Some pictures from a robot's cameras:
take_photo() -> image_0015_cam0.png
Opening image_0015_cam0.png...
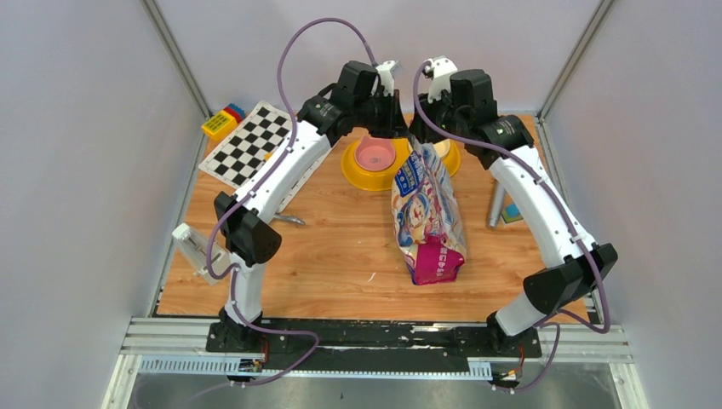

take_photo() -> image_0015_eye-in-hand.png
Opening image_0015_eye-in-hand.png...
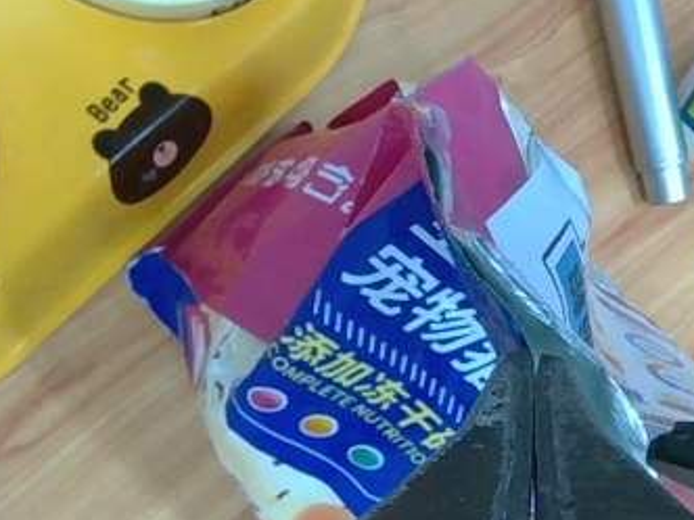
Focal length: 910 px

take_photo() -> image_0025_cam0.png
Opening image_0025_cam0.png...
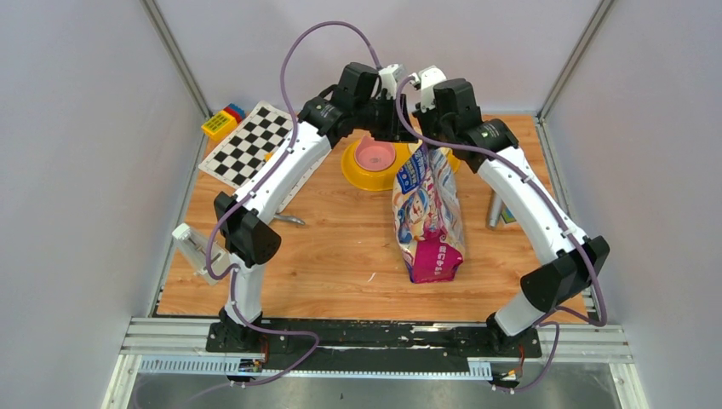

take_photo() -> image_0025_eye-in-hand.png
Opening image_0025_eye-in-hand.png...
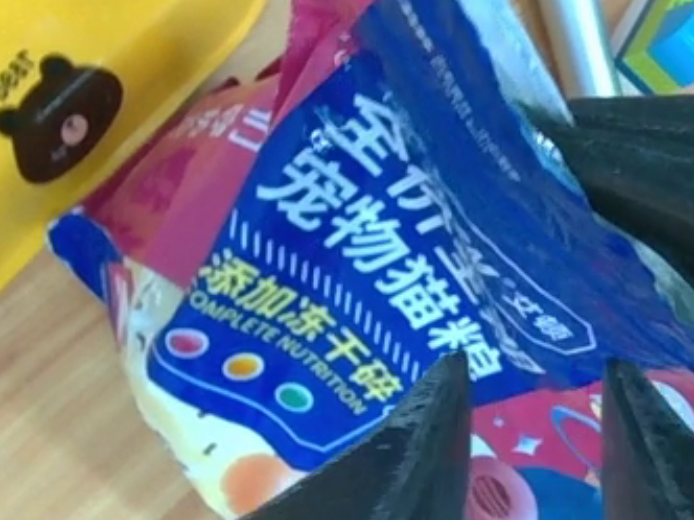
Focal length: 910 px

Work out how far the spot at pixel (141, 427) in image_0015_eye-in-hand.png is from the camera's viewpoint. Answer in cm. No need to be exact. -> 41 cm from the camera.
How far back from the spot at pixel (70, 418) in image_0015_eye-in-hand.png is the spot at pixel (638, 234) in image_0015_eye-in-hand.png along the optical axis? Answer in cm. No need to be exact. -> My estimate is 10 cm.
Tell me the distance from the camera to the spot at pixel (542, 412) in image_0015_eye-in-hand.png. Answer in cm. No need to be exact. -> 11 cm or so.
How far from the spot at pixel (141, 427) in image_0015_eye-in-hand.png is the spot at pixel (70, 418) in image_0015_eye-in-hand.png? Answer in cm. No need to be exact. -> About 3 cm.
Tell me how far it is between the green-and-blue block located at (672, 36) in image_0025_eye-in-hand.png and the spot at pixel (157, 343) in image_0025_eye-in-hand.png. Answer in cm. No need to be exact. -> Close to 32 cm.
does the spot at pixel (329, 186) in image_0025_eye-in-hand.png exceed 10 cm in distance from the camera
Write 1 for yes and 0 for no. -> 1
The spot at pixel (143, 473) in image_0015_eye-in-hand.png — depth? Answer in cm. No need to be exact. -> Estimated at 41 cm.
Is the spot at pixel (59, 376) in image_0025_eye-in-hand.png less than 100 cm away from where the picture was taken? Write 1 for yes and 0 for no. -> 1
